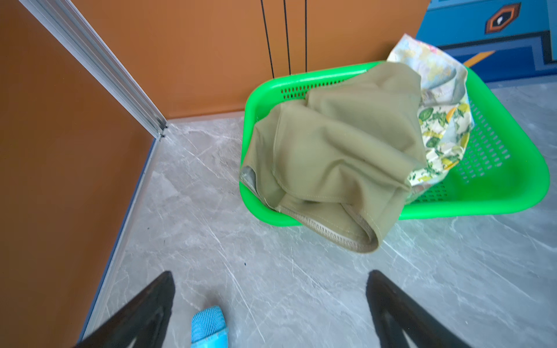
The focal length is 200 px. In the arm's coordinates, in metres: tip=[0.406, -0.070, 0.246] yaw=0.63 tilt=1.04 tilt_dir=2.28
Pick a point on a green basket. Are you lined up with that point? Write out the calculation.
Green basket: pixel (497, 181)
Going straight down, the gripper lands at: (293, 296)
Gap right in the image ≈ 0.287 m
Gap up in the image ≈ 0.121 m
Image right, in the arm's axes = (cos(yaw), sin(yaw)) = (cos(0.63), sin(0.63)) = (0.808, 0.589)
Image up, in the arm's axes = (-sin(yaw), cos(yaw)) = (-0.589, 0.808)
Move = gap right × image right + gap up × image up = 0.287 × (0.808, 0.589) + 0.121 × (-0.589, 0.808) = (0.161, 0.267) m
New position = tip + move = (0.406, -0.070) + (0.161, 0.267) = (0.567, 0.197) m
Distance to move = √(0.161² + 0.267²) = 0.312 m
Lined up (within 0.02 m)? 0.312 ≥ 0.02, so no
